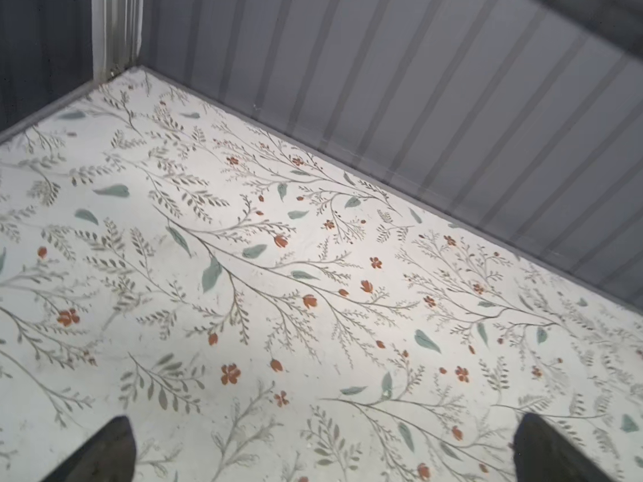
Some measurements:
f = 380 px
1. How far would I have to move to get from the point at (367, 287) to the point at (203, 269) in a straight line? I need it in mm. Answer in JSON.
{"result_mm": 176}
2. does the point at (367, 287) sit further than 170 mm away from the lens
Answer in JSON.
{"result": true}
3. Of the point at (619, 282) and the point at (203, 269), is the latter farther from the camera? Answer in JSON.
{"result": false}
